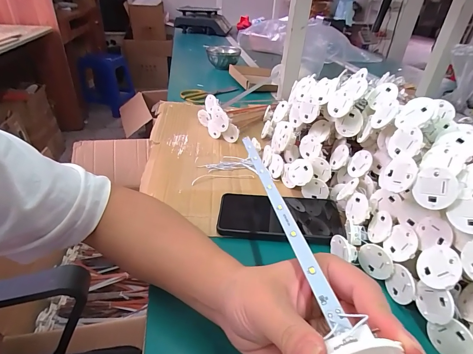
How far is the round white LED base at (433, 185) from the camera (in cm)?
26.2
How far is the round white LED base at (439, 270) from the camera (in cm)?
25.9
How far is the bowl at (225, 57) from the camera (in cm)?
106.0
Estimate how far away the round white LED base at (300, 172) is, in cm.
42.2
